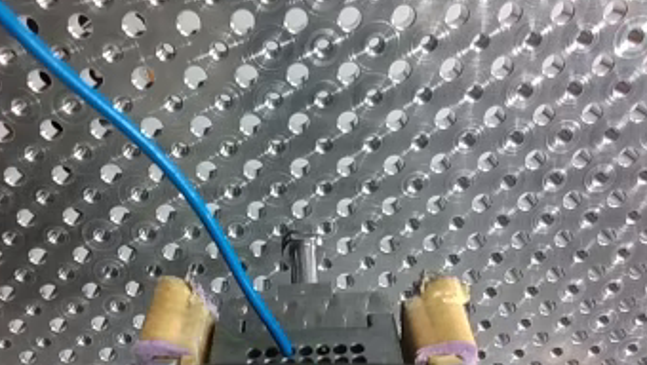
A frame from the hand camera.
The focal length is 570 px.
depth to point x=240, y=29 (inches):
8.6
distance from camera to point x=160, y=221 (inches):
9.9
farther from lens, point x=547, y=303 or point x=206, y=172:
point x=547, y=303
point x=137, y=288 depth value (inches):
10.6
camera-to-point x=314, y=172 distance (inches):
9.6
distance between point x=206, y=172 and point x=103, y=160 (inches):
1.7
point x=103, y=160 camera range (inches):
9.3
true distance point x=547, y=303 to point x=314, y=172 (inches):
5.4
